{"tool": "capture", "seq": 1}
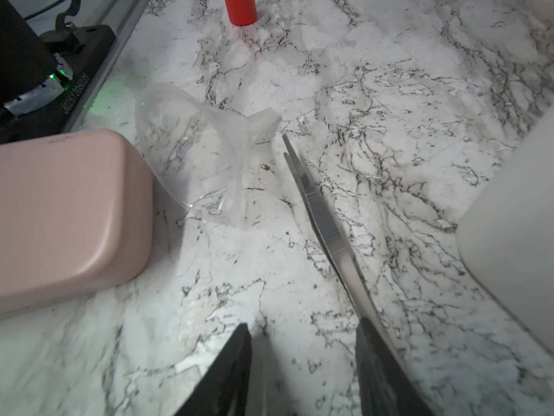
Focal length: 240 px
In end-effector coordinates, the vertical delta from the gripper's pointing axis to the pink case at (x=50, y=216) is 0.038 meters up.
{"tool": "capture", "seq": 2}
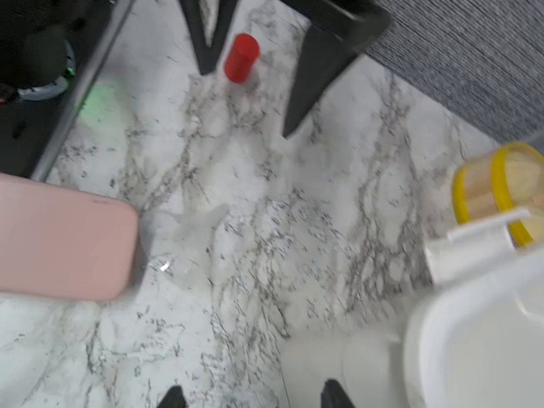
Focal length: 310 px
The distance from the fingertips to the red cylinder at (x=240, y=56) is 0.304 meters.
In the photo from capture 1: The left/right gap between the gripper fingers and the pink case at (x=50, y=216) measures 0.099 meters to the left.
